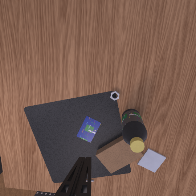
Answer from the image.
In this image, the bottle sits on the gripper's right.
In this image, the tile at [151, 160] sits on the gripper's right.
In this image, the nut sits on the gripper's right.
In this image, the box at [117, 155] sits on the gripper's right.
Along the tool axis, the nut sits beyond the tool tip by 27.2 centimeters.
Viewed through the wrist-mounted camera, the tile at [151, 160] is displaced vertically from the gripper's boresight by 25.2 centimeters down.
